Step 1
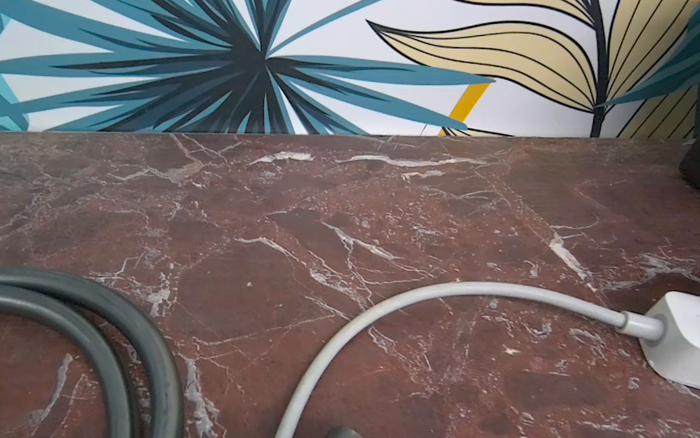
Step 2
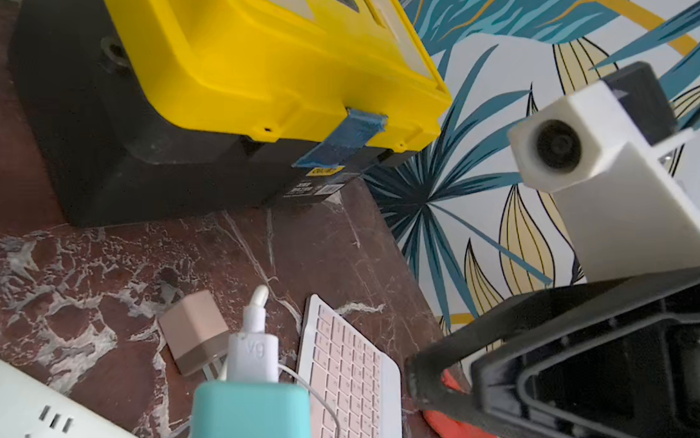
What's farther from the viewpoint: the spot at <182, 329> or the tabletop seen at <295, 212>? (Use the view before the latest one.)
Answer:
The tabletop seen at <295, 212>.
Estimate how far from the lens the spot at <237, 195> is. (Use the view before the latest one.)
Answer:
Approx. 327 millimetres.
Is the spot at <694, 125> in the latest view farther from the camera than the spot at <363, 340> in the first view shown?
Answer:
Yes.
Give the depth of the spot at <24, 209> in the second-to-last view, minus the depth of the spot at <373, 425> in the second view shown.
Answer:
-153 millimetres.
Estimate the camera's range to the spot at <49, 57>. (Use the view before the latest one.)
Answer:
Approx. 358 millimetres.
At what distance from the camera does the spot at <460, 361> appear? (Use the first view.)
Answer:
Approx. 248 millimetres.
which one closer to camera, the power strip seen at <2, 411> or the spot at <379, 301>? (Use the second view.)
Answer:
The power strip seen at <2, 411>.
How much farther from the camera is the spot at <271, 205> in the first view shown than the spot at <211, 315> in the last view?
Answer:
49 millimetres.
